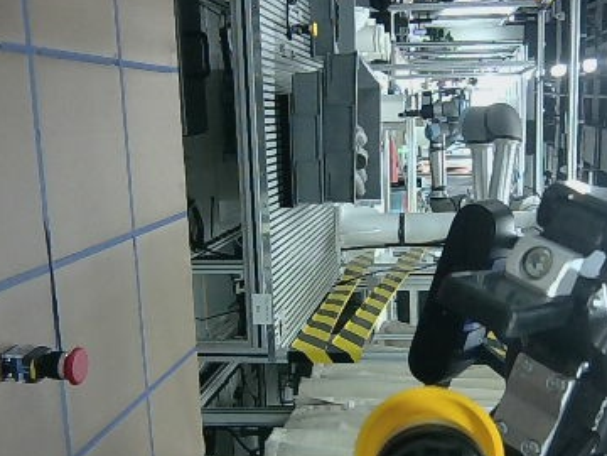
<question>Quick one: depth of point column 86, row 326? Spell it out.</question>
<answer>One hundred one centimetres.</answer>
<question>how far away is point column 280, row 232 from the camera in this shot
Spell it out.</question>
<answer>Two hundred twenty-one centimetres.</answer>
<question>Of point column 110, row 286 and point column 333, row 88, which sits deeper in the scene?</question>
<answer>Point column 333, row 88.</answer>
